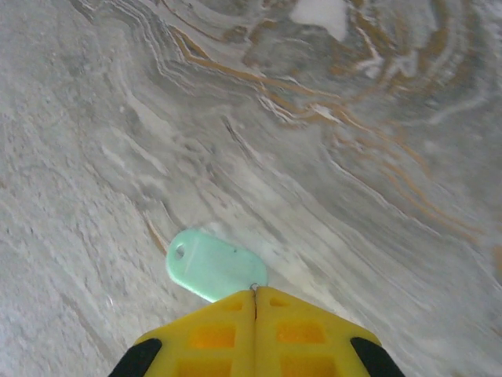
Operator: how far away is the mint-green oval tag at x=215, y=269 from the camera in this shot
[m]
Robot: 0.124m.
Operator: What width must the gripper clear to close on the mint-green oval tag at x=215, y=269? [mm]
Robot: Just about 24mm.
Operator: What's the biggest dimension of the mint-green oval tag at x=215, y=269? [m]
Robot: Roughly 0.038m.
